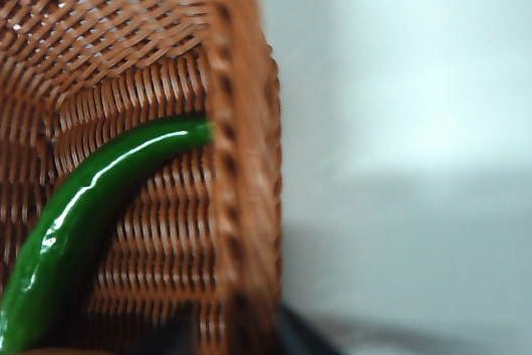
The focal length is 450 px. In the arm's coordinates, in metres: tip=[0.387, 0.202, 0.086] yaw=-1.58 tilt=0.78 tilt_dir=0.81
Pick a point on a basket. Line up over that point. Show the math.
Basket: pixel (35, 71)
Going straight down, the gripper lands at: (237, 332)
Gap right in the picture ~ -0.140 m
Gap up in the picture ~ 0.119 m
Picture right, in the arm's axes = (cos(yaw), sin(yaw)) = (cos(-1.58), sin(-1.58)) = (-0.009, -1.000)
Picture up, in the arm's axes = (-sin(yaw), cos(yaw)) = (1.000, -0.009)
Move = gap right * picture right + gap up * picture up = -0.140 * (-0.009, -1.000) + 0.119 * (1.000, -0.009) = (0.120, 0.139) m
Goal = tip + move = (0.387, 0.202) + (0.120, 0.139) = (0.507, 0.341) m
Distance to move = sqrt(0.120**2 + 0.139**2) = 0.184 m
Lined up to begin with (within 0.02 m)? 0.184 >= 0.02, so no
